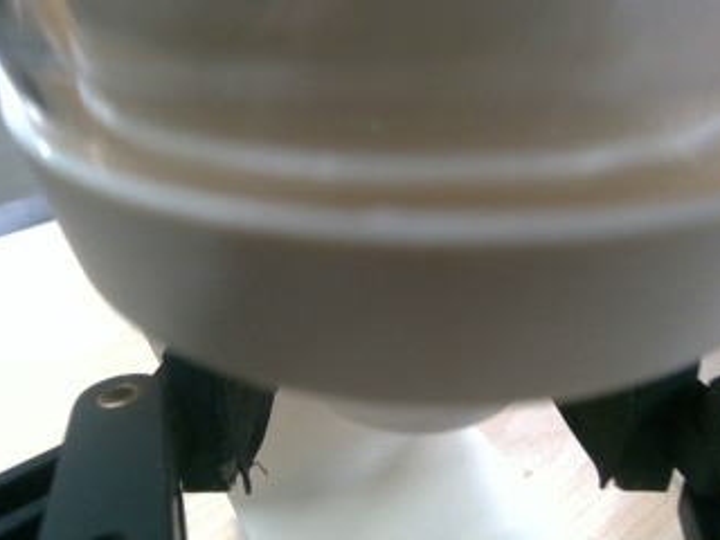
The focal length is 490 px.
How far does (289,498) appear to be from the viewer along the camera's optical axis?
0.672ft

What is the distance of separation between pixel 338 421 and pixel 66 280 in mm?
240

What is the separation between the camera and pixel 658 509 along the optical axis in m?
0.191

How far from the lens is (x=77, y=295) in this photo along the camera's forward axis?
33.1 cm

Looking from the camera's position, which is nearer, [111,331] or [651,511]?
[651,511]

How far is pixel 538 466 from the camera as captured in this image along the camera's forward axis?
207mm

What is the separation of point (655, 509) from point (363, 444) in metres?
0.120

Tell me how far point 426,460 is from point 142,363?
6.49 inches

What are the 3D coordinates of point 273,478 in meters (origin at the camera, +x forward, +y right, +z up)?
(0.212, -0.038, -0.090)

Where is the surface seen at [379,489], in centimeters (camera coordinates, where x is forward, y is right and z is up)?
(20.5, 0.8, -9.2)

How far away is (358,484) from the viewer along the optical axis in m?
0.207

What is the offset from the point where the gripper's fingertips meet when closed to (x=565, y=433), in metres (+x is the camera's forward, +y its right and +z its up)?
(0.105, 0.082, -0.066)

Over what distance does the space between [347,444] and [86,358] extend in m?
0.166

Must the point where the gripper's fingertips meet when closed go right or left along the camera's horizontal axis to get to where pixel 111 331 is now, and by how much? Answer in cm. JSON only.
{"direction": "left", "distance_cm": 16.1}

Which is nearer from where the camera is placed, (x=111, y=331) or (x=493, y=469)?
(x=493, y=469)

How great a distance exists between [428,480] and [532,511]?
4.2 centimetres

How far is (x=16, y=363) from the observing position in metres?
0.283

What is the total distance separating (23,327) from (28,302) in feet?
0.092

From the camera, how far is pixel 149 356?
276mm

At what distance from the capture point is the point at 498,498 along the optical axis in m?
0.196

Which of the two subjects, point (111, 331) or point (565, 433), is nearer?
point (565, 433)

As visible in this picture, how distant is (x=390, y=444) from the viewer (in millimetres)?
219

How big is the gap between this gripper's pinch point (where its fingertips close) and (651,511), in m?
0.156

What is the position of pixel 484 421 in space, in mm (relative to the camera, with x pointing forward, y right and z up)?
(227, 58, -71)
